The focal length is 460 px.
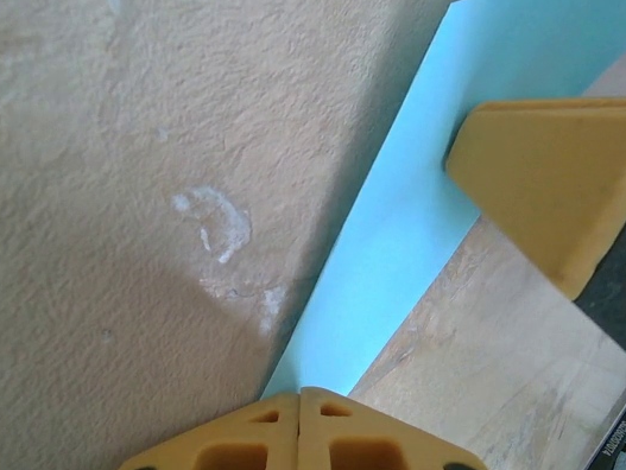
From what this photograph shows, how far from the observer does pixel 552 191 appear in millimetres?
87

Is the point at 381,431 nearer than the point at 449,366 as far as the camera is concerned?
Yes

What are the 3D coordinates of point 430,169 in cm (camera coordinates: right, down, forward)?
(2.5, -1.4, 10.2)

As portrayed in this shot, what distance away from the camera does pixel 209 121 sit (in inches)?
2.58

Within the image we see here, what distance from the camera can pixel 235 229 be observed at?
2.89 inches

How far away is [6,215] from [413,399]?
0.366 feet

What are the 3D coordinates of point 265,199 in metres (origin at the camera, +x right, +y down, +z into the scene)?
(-0.008, -0.006, 0.076)

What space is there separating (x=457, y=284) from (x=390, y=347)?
0.098 ft

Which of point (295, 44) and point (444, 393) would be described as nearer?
point (295, 44)

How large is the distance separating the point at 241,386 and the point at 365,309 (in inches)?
1.24

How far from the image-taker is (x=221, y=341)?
77mm

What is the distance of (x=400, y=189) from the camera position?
98mm

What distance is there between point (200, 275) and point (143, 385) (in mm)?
19

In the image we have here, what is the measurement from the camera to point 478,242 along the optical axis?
132mm

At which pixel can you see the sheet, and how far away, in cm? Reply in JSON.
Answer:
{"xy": [415, 197], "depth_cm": 10.1}

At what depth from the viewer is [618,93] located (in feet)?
0.594

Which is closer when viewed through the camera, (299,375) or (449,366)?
(299,375)

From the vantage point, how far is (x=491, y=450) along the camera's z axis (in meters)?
0.185

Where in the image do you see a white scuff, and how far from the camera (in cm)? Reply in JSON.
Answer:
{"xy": [213, 221], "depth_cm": 7.0}
